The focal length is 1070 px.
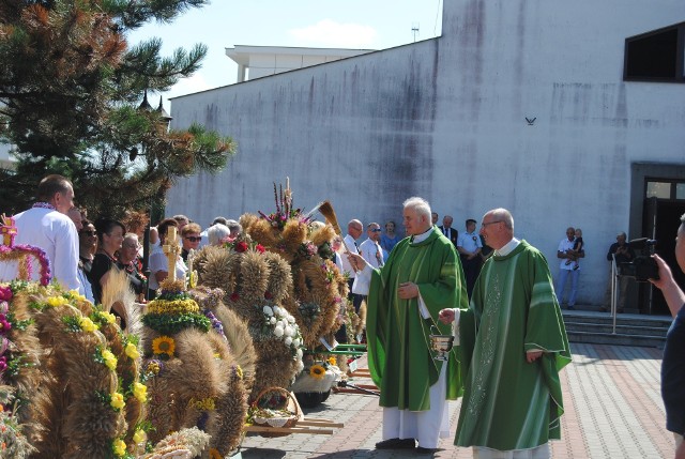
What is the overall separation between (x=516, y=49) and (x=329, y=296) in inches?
670

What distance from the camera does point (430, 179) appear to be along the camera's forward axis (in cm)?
2662

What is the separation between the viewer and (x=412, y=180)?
26609 mm

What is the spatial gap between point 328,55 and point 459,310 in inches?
1518

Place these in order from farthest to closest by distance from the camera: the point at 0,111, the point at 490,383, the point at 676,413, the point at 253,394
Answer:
the point at 0,111 > the point at 253,394 > the point at 490,383 > the point at 676,413

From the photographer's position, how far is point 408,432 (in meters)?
9.63

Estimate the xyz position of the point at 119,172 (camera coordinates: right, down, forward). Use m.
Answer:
(-2.46, -0.63, 11.86)

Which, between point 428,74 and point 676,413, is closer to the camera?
point 676,413

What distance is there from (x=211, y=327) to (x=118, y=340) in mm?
1845

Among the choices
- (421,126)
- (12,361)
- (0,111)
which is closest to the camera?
(12,361)

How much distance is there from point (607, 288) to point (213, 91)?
10.9 m

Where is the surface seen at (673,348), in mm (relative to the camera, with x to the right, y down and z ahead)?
(1314, 471, 4262)

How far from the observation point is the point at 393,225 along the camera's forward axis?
25188 millimetres

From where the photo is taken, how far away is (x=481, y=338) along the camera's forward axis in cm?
805

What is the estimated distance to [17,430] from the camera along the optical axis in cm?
476

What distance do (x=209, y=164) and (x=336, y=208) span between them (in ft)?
48.1

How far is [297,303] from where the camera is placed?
10992 millimetres

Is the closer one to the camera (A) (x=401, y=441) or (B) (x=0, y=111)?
(A) (x=401, y=441)

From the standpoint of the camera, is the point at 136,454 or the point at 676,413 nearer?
the point at 676,413

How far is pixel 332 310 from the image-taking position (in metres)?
11.2

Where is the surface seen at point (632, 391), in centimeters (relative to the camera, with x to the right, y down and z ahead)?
(390, 218, 1448)

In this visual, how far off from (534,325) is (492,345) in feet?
1.17

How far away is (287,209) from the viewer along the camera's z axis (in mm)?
11156
